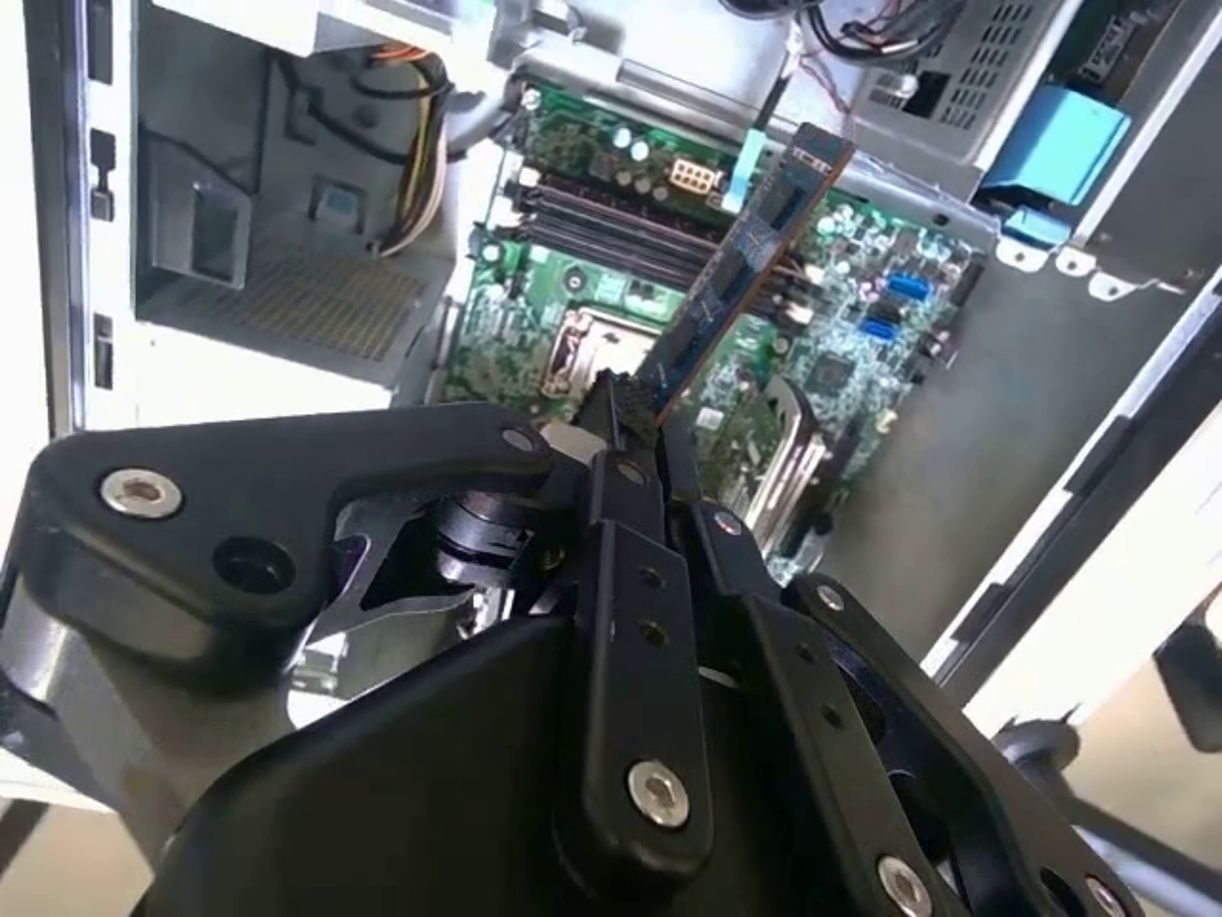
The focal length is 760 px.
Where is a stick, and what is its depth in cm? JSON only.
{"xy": [736, 270], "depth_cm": 14.7}
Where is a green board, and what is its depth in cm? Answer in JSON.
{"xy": [505, 325], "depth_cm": 39.2}
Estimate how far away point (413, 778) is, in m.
0.061
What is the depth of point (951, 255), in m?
0.378
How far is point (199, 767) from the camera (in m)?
0.060
